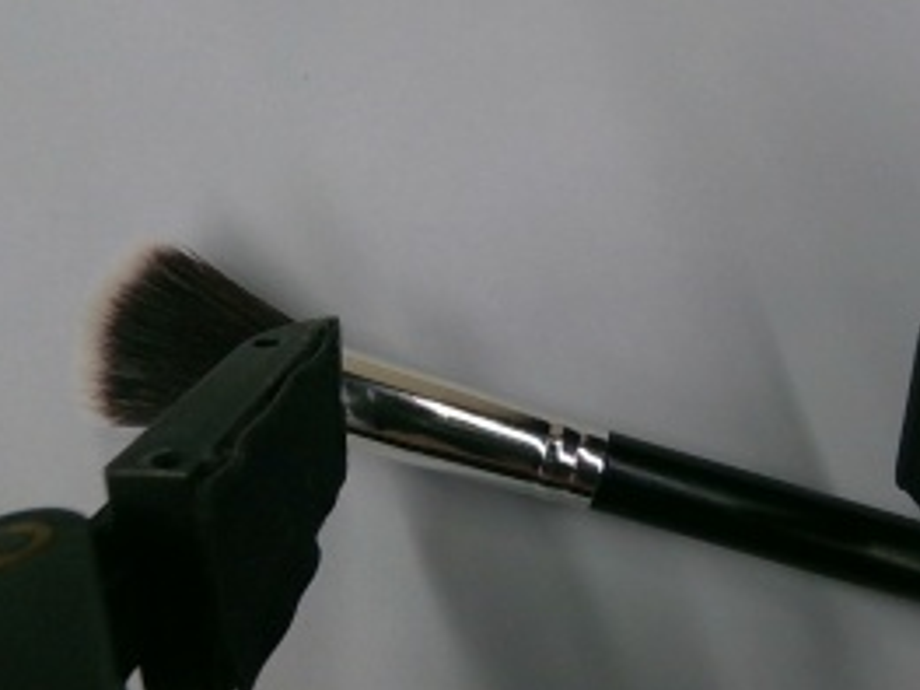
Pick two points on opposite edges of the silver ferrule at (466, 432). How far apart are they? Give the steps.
Real span ≈ 1.2 cm
Edge pixels: (454, 472), (478, 395)
Apparent span = sqrt((478 - 454)^2 + (472 - 395)^2) = 81 px
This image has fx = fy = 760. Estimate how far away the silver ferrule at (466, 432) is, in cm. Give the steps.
Distance from the camera = focal length * real span / apparent span = 760 * 1.2 / 81 = 11.3 cm
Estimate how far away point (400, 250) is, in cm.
12.5
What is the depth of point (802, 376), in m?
0.123
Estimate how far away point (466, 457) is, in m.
0.112
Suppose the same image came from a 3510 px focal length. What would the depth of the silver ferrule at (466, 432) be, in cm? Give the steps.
Distance from the camera = focal length * real span / apparent span = 3510 * 1.2 / 81 = 52.0 cm
